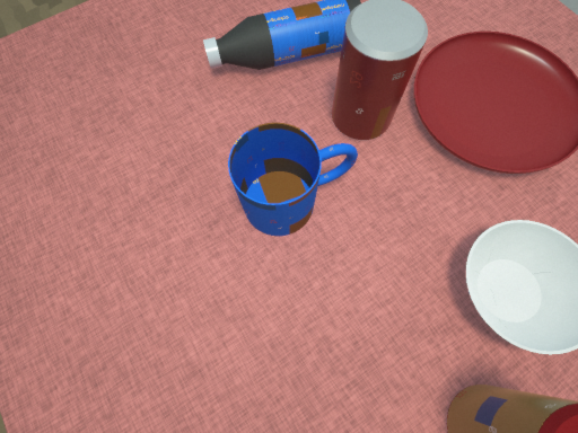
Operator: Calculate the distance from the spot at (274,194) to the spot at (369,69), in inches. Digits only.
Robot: 5.7
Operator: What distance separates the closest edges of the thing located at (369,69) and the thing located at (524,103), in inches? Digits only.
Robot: 0.9
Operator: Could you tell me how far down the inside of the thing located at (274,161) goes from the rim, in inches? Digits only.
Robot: 3.2
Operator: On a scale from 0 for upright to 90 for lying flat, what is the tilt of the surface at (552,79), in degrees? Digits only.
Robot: 67
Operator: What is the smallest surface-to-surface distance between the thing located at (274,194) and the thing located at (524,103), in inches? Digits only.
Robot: 3.8
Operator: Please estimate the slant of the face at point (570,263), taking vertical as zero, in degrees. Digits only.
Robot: 31
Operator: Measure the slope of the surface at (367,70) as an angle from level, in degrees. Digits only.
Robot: 90
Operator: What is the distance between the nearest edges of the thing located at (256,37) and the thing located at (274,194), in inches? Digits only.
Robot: 4.7
